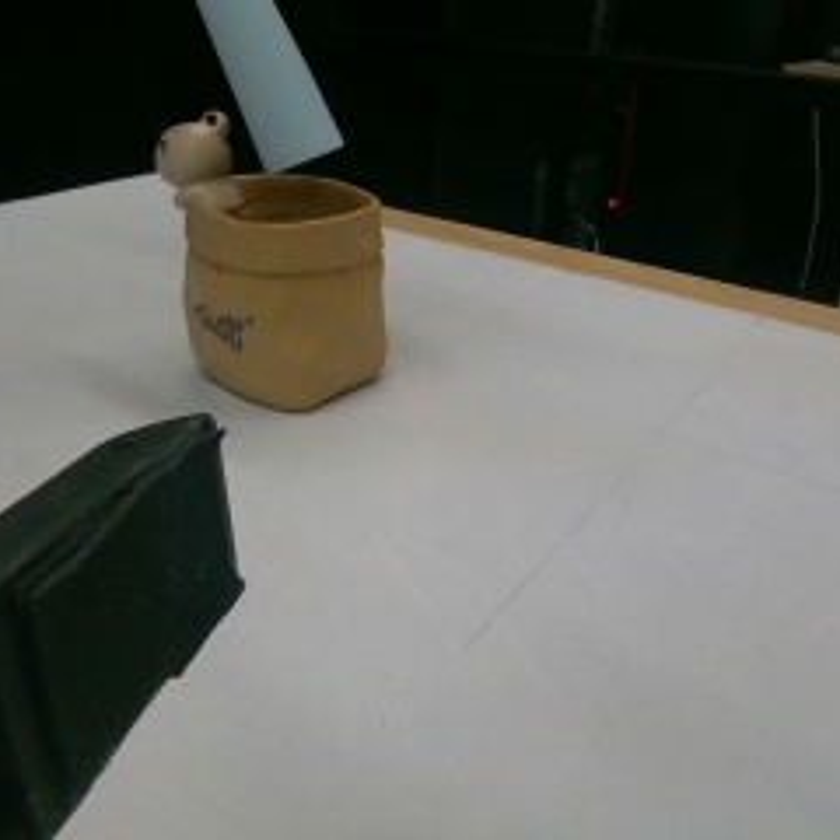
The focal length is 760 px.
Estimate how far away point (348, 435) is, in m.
0.29
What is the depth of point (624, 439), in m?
0.30
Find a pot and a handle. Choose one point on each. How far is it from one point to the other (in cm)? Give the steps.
Pot: at (285, 288), depth ≈ 27.7 cm
Handle: at (264, 78), depth ≈ 26.6 cm
Gap across the image ≈ 7.2 cm
Depth gap = 27.7 - 26.6 = 1.1 cm
Straight-line distance = √(gap across the image² + depth gap²) = √(7.2² + 1.1²) = 7.3 cm
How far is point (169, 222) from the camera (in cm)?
52.1
